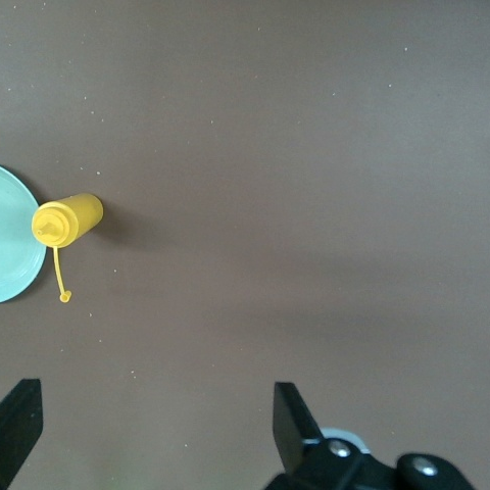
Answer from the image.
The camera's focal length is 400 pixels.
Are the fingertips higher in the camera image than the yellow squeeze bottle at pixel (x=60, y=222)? No.
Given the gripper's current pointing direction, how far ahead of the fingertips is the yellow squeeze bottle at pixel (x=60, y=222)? That'd be 23.9 cm.
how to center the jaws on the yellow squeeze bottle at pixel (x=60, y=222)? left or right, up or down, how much 11.3 cm to the left and 5.7 cm up, roughly.
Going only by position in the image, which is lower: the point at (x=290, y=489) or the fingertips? The point at (x=290, y=489) is lower in the image.
